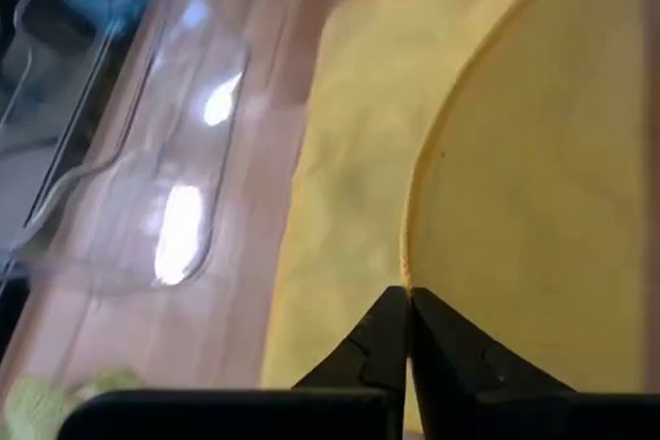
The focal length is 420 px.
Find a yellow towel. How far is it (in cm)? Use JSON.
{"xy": [518, 231], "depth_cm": 16.8}
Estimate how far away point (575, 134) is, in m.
0.185
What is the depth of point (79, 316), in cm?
31.6
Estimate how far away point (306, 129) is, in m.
0.272
